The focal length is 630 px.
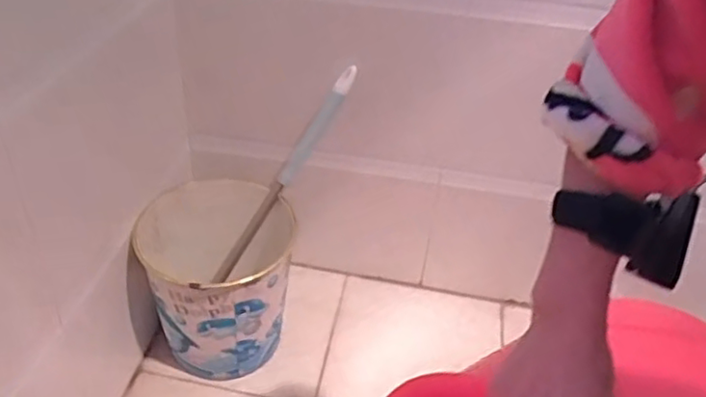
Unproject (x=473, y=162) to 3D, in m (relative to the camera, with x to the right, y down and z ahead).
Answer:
(0.215, -0.065, 1.131)

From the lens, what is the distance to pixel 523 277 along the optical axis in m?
1.293

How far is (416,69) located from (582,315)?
650mm

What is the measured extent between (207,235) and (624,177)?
0.831 m

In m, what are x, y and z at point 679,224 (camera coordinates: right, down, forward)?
(0.227, 0.018, 0.447)

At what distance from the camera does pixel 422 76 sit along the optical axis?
1.022 metres

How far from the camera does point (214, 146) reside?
1170 millimetres

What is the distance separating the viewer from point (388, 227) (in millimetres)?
1213

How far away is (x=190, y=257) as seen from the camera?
3.647 ft

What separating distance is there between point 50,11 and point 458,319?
918mm

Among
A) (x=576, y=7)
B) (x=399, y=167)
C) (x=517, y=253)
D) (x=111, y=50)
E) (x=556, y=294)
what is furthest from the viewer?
(x=517, y=253)

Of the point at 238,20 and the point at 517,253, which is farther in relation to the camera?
the point at 517,253

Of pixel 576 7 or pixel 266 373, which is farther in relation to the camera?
pixel 266 373

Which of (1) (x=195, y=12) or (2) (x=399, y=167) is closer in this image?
(1) (x=195, y=12)

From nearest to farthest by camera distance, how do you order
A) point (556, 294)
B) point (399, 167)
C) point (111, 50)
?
point (556, 294) → point (111, 50) → point (399, 167)

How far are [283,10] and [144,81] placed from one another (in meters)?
0.248

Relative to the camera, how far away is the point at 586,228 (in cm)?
42.0

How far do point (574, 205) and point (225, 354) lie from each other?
0.752m

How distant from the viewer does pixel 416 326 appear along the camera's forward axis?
4.136 feet

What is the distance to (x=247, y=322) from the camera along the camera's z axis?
100.3cm

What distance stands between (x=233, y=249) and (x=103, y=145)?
0.911ft

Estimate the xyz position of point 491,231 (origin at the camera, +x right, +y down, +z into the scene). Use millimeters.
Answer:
(269, 64, 1236)

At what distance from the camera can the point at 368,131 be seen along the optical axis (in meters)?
1.054
